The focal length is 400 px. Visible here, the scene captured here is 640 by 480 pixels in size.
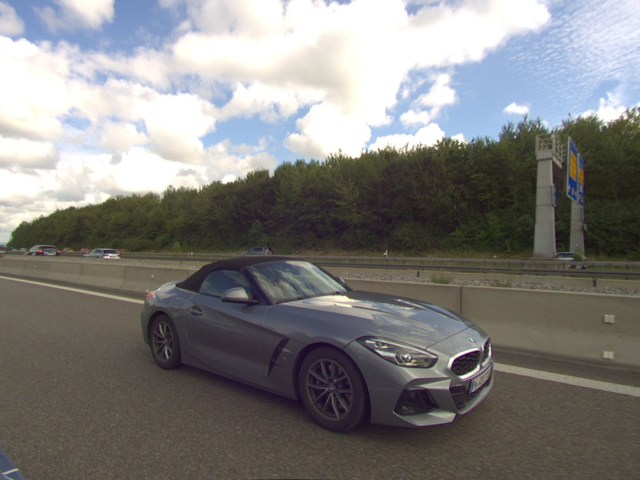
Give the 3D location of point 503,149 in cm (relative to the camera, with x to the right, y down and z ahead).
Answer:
(2051, -983, 4616)

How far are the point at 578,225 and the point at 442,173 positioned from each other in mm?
15728

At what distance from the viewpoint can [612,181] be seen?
44582 mm

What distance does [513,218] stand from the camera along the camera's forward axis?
151 ft

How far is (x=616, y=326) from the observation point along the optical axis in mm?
4912

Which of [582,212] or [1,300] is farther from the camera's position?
[582,212]

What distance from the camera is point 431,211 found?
162 ft

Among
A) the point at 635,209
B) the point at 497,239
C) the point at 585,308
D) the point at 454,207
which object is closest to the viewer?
the point at 585,308

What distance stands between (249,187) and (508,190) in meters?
42.9

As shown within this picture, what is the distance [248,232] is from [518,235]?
46.2 m

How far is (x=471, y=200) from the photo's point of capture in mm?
48740

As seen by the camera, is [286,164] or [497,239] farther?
[286,164]

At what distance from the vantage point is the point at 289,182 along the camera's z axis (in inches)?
2642

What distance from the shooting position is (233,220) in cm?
7386

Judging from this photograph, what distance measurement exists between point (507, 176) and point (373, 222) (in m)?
17.3

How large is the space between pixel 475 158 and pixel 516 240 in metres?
12.0

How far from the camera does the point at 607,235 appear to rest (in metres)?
38.9

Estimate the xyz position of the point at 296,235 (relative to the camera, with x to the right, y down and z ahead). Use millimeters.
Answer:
(-3885, -714, 64602)

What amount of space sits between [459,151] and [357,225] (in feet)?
54.4

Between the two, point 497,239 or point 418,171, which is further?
point 418,171

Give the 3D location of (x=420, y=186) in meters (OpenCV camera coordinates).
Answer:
(12.36, -6.40, 50.12)

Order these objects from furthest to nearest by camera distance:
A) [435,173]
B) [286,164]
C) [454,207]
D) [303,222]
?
1. [286,164]
2. [303,222]
3. [454,207]
4. [435,173]

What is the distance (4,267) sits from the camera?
20847 mm
